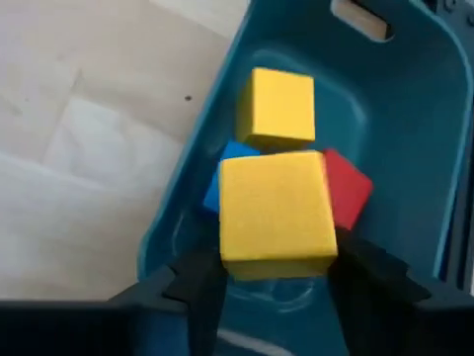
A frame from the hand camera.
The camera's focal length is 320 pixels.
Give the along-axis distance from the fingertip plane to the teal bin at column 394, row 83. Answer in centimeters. 7.8
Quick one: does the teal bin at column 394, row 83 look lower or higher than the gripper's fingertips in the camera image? higher
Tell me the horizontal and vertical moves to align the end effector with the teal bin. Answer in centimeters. right: 6.7; up: 4.4
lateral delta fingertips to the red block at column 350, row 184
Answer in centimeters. right: 3.6
